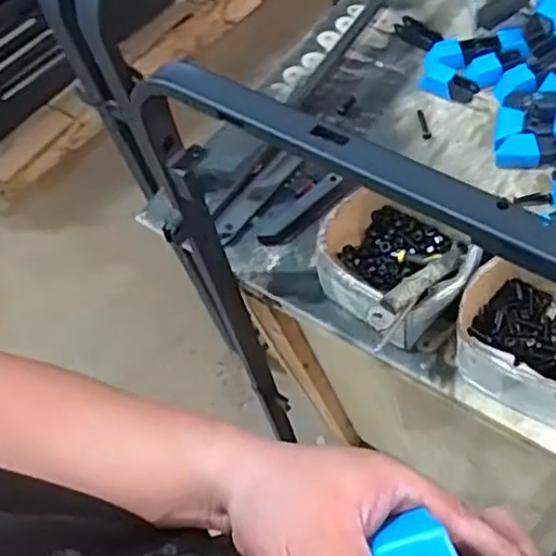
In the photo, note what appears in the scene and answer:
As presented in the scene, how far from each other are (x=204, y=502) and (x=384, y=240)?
45.5 centimetres

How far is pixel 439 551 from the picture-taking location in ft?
1.006

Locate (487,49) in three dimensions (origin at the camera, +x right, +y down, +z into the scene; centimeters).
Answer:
(28.7, -31.4, 85.8)

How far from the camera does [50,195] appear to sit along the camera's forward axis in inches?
76.25

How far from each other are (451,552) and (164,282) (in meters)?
1.491

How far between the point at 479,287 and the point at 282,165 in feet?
1.026

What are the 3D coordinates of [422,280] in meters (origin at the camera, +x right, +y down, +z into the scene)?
(0.147, 0.002, 0.642)

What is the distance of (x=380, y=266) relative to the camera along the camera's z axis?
2.460 ft

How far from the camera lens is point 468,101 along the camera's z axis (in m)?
0.845

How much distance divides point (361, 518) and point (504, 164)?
1.906ft

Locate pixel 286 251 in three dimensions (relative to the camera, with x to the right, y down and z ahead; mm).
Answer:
(17, -32, 799)

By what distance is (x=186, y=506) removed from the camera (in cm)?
37.1

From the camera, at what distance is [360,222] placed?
767 mm

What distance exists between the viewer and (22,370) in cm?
41.6

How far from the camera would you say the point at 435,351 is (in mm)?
703

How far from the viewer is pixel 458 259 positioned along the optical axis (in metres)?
0.674
